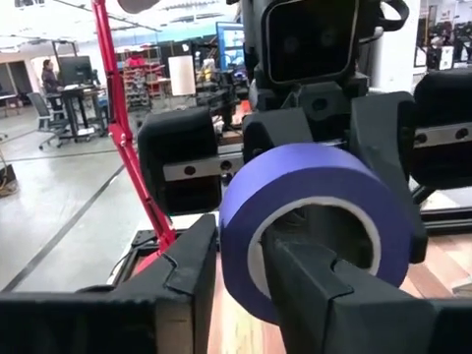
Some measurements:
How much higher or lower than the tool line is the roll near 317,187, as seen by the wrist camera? Up 2.2 cm.
